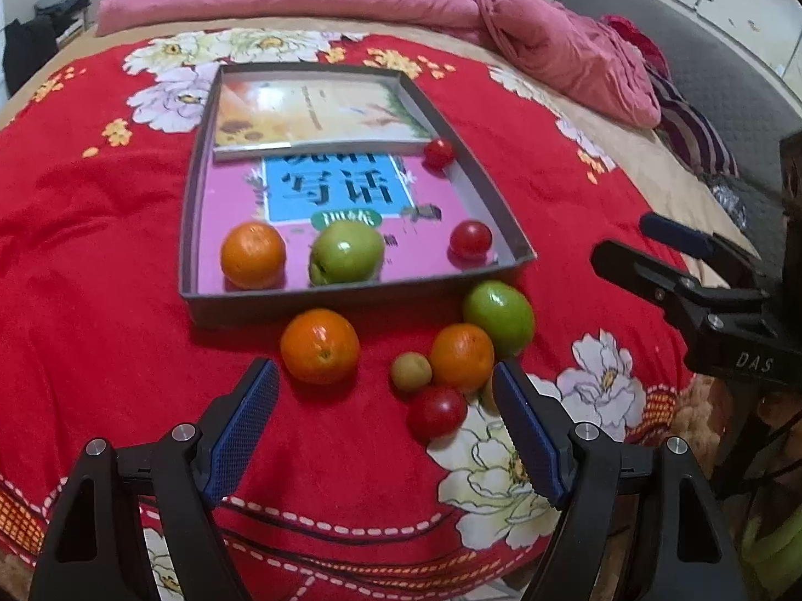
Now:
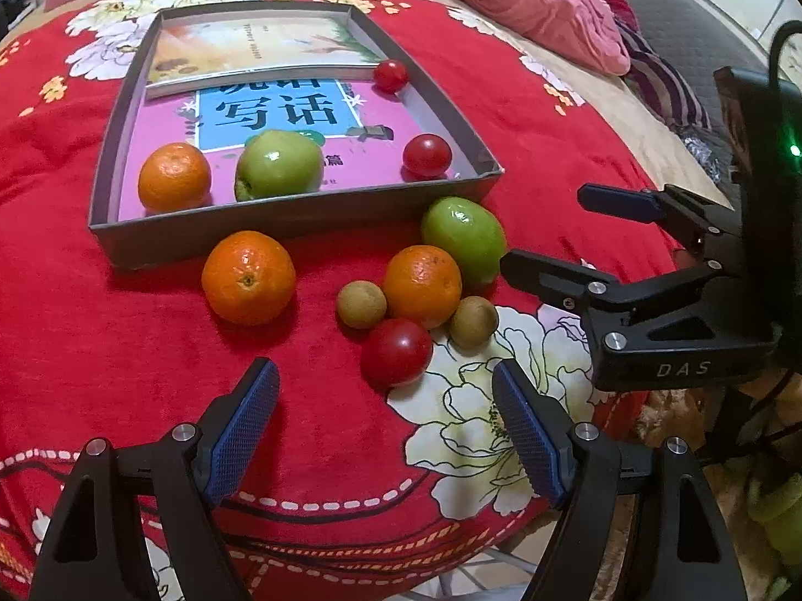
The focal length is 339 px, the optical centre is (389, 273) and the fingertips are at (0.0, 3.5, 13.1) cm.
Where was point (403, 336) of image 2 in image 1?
[443, 399]
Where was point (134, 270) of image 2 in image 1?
[211, 329]
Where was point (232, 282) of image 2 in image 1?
[311, 355]
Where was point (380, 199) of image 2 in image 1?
[430, 285]
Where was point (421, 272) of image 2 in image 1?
[462, 348]
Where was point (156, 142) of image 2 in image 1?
[231, 213]
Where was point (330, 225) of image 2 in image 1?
[387, 303]
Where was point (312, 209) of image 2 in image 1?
[375, 292]
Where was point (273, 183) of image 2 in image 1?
[344, 271]
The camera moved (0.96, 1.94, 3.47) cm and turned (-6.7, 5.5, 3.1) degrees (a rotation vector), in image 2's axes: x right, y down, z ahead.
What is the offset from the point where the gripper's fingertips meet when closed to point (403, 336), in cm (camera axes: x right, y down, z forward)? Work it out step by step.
Match in image 1: (443, 399)
Lens distortion: too large to triangulate
Depth ~ 14.2 cm
Right of the camera = (x - centre x) * depth / focal length = (403 - 389) * 14.2 / 339 = 0.6 cm
Down from the camera = (y - centre y) * depth / focal length = (336 - 273) * 14.2 / 339 = 2.6 cm
Offset = (right, down, depth) - fingertips = (0.6, 2.6, 14.2) - (0.0, 3.5, 13.1) = (0.6, -0.9, 1.1) cm
Is that point where the fingertips would close? maybe
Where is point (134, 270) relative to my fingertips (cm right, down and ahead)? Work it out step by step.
Match in image 1: (211, 329)
Lens distortion: too large to triangulate
Depth ~ 12.9 cm
Right of the camera ~ -12.2 cm
Down from the camera ~ -0.1 cm
Offset = (right, down, depth) - fingertips = (-12.2, -0.1, 12.9) - (0.0, 3.5, 13.1) = (-12.2, -3.6, -0.2) cm
Is that point where the fingertips would close? no
